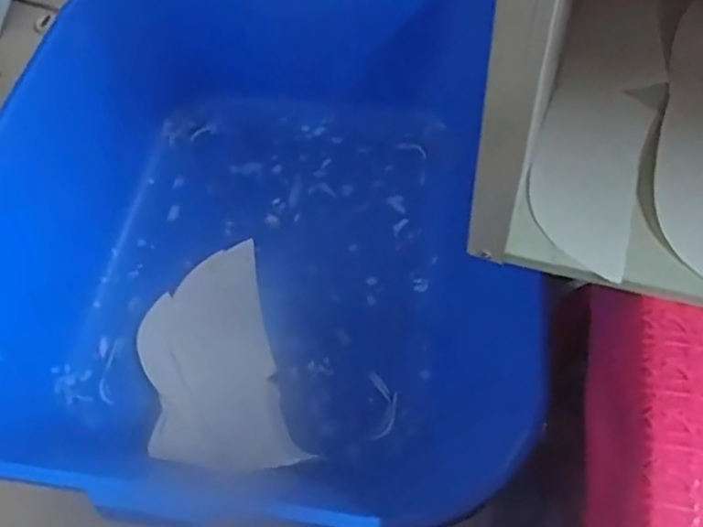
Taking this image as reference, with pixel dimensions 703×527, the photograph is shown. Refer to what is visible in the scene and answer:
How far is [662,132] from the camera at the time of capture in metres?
0.385

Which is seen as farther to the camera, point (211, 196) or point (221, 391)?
point (211, 196)

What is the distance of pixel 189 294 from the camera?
0.705m

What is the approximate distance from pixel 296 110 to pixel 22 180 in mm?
350

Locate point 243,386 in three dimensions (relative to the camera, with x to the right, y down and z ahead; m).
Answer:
(-0.106, 0.121, 0.647)

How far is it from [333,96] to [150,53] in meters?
0.230

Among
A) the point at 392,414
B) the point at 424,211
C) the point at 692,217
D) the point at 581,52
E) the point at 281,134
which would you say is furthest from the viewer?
the point at 281,134

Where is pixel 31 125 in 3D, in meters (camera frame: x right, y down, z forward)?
(-0.317, -0.137, 0.654)

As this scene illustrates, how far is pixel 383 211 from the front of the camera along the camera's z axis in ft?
2.505

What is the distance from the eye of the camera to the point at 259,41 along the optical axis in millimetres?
849

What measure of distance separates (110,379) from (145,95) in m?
0.346

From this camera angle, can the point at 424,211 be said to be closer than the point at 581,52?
No

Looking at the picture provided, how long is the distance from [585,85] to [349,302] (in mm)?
365

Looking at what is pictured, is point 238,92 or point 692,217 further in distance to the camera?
point 238,92

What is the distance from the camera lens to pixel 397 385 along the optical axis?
64.6 cm

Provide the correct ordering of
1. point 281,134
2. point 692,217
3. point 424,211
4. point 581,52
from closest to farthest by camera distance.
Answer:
1. point 692,217
2. point 581,52
3. point 424,211
4. point 281,134

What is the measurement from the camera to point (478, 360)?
0.648m

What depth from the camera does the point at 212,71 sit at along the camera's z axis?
2.786 feet

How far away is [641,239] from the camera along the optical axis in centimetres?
35.2

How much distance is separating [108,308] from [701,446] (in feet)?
1.937

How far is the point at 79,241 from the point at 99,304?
69 mm

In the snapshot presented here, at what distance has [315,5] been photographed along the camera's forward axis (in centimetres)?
81.8

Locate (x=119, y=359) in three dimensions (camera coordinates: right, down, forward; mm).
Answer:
(-245, 101, 696)
